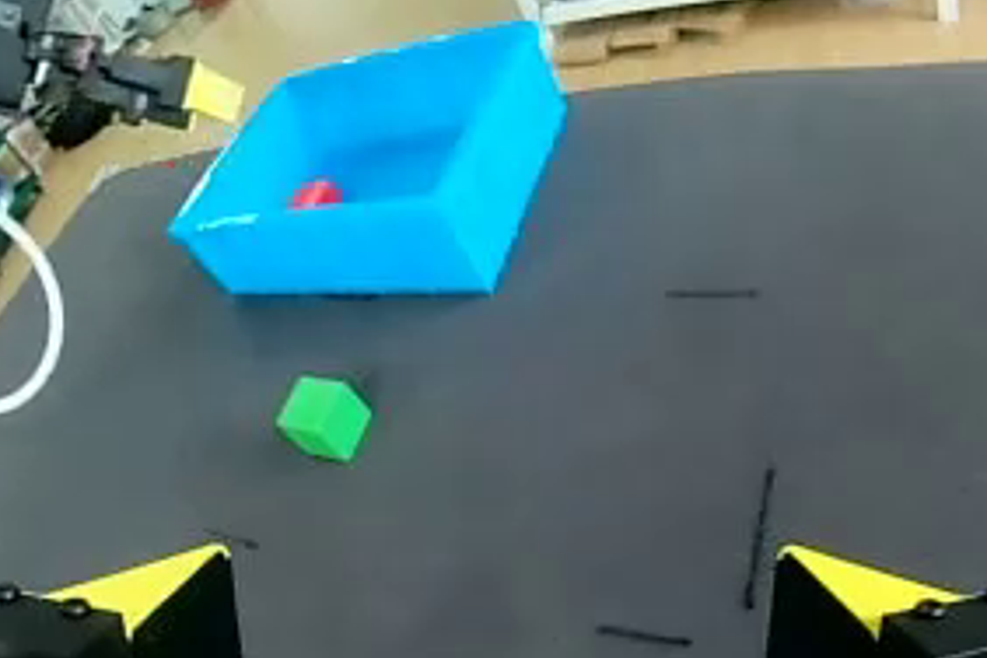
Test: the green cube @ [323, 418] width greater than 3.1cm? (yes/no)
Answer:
yes
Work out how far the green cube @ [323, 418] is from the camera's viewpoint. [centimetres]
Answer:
35.1
